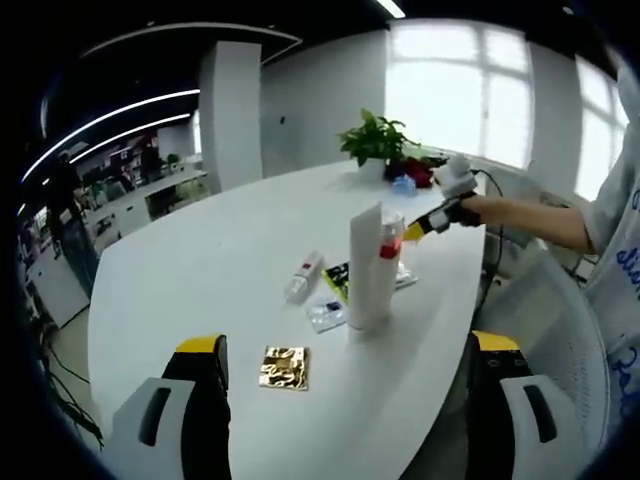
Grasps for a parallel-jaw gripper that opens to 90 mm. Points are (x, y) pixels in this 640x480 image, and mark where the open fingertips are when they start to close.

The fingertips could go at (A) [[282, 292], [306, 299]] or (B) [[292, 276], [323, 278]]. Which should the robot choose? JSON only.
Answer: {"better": "B", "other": "off_balance"}

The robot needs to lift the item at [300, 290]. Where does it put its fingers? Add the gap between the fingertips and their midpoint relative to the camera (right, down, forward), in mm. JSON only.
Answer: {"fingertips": [[292, 271], [325, 280]], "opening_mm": 73, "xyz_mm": [-60, 55, 398]}

